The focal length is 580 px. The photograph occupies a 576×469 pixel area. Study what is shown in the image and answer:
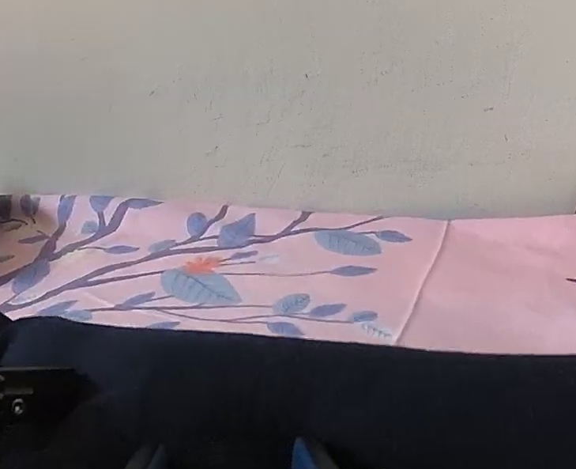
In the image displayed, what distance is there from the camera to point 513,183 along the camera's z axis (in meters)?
0.410

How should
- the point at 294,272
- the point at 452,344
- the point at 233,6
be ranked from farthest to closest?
the point at 233,6, the point at 294,272, the point at 452,344

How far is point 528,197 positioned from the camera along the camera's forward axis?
0.409m

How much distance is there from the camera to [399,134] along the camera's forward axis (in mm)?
425

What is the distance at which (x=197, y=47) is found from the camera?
0.444 metres

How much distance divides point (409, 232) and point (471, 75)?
4.73 inches

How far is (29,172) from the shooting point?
544 millimetres

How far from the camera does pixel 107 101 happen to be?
48.7 centimetres

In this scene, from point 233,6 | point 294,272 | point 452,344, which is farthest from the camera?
point 233,6

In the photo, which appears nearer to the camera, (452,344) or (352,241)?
(452,344)

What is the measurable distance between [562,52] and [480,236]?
0.466ft

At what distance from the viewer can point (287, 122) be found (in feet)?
1.471

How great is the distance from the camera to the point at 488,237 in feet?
1.255

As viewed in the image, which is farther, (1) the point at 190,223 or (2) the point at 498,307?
(1) the point at 190,223

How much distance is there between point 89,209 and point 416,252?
28.9 cm

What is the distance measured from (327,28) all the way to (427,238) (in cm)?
16.3

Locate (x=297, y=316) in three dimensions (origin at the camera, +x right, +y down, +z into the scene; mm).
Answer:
(5, 43, 313)

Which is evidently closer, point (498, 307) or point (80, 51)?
point (498, 307)

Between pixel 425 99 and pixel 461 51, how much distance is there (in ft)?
0.144

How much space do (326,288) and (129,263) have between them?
0.147m

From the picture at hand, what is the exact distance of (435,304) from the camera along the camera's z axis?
30.9 cm

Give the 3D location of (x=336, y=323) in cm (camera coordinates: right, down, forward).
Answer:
(2.5, 4.5, 30.1)

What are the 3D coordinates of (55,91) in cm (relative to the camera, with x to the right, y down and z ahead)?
(-20.6, -13.5, 49.8)
